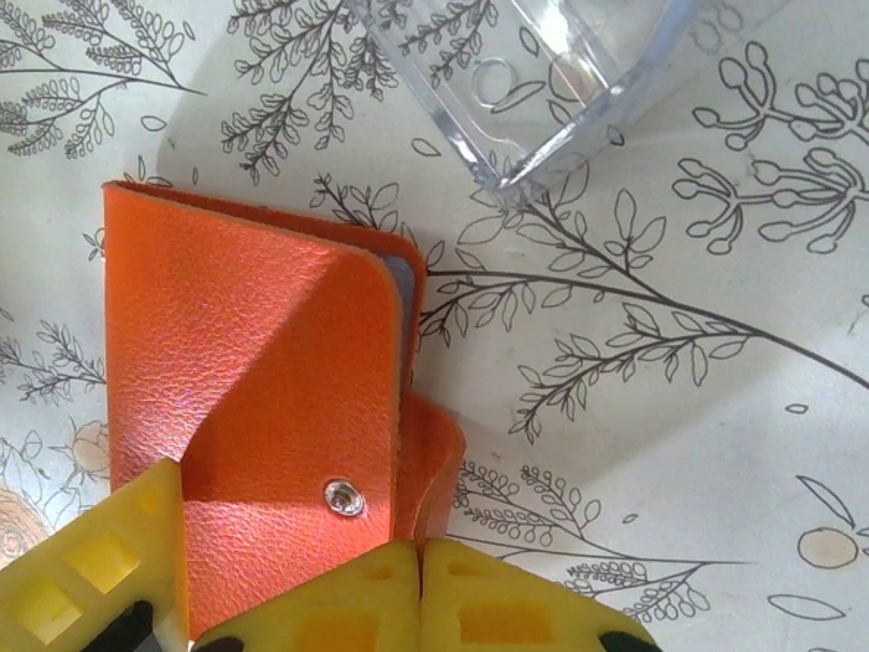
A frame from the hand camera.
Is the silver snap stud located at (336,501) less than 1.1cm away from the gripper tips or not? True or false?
False.

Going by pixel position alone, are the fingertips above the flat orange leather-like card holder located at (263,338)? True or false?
False.

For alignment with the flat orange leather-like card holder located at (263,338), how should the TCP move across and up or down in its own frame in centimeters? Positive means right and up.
-2.8, 3.0

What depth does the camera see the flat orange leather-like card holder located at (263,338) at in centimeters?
10.5

